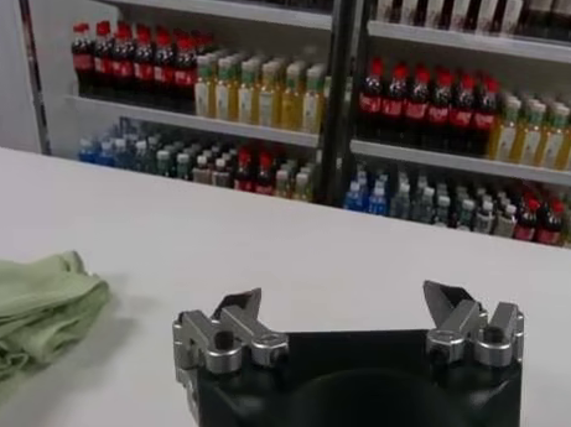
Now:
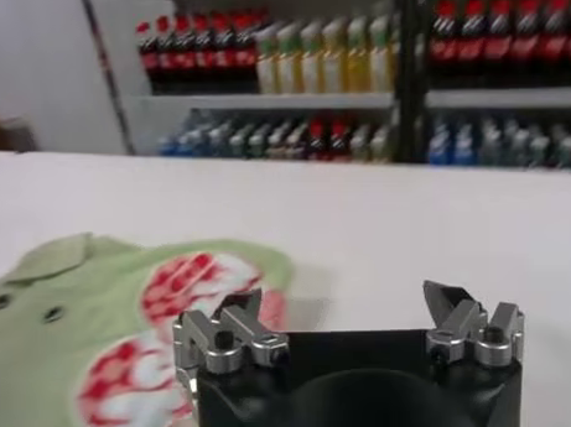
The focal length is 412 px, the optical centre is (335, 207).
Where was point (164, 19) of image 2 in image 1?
[105, 24]
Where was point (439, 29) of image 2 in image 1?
[368, 85]
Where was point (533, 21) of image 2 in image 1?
[448, 93]
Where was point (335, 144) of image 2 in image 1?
[260, 174]
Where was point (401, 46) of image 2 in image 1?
[332, 94]
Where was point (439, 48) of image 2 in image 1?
[366, 102]
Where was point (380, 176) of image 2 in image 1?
[282, 208]
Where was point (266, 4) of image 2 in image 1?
[214, 31]
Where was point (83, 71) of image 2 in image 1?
[6, 57]
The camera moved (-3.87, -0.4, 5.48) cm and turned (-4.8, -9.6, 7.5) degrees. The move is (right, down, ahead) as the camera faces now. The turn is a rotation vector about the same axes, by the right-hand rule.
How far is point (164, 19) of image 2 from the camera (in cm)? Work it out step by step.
Match in image 1: (105, 24)
Lens distortion: small
With the camera's turn undone = (105, 24) rotated by (4.8, 9.6, -7.5) degrees = (159, 24)
Parallax in x = 159 − 164 = -5 px, too small to triangulate
Estimated depth ≈ 140.3 cm
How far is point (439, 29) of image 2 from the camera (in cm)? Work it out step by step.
Match in image 1: (368, 85)
Lens distortion: small
With the camera's turn undone = (368, 85) rotated by (4.8, 9.6, -7.5) degrees = (421, 35)
Parallax in x = 421 − 439 = -18 px
Pixels from centre = 421 − 335 = 86 px
Depth = (focal length × move right − pixels from centre × move ahead) / parallax = (412 × (-3.87) − 86 × 5.48) / (-18) = (-1594.44 − 471.28) / (-18) = -2065.72 / (-18) = 114.8 cm
